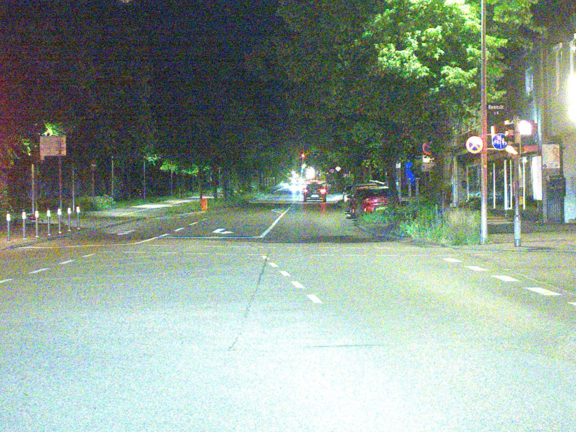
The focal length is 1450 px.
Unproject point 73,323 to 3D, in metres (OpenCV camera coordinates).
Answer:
(-2.31, 1.15, 15.63)

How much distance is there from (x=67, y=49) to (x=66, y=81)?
3142 mm

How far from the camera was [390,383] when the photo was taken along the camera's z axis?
1119 centimetres

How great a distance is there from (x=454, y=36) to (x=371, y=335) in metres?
25.1

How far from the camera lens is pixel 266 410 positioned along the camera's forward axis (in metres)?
9.65

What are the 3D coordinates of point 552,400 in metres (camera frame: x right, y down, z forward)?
(1.88, 1.30, 10.39)

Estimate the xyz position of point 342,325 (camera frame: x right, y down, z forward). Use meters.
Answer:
(0.59, 1.19, 15.79)

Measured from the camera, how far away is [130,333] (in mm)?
14848

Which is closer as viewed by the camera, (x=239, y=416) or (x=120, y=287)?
(x=239, y=416)

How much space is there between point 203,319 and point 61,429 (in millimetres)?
7469

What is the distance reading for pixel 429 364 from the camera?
12.4 meters

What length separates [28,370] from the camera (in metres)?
11.9

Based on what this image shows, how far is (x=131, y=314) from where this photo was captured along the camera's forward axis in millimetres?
16858

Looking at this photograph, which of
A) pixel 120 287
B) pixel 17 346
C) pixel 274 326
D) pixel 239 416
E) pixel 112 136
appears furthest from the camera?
pixel 112 136

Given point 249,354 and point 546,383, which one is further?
point 249,354

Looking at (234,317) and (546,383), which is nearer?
(546,383)

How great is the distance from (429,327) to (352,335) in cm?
147

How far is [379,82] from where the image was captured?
1580 inches

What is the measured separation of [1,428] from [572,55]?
42900mm

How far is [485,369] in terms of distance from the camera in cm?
1216

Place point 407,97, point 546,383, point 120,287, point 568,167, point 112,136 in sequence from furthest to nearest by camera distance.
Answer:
point 112,136 > point 568,167 > point 407,97 > point 120,287 > point 546,383

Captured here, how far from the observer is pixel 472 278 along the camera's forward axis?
24.2 meters

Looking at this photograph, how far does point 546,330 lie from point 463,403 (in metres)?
5.54
